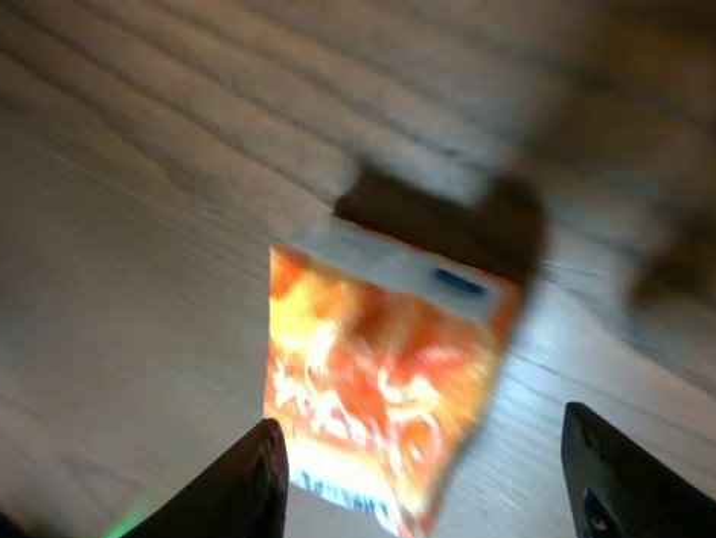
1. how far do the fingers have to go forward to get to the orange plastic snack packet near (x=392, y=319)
approximately 1.7 cm
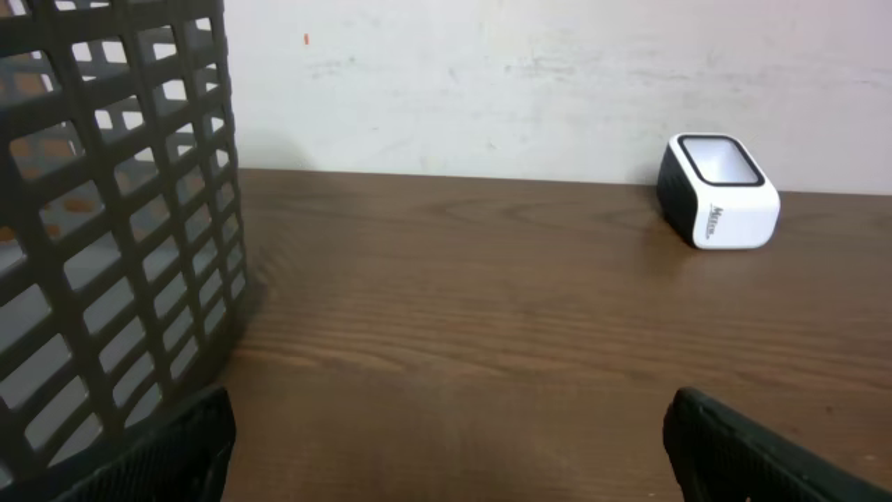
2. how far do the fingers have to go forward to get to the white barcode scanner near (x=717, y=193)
approximately 35.2 cm
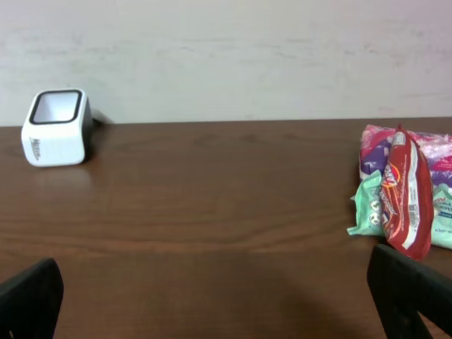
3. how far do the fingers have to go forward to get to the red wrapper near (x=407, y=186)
approximately 20.1 cm
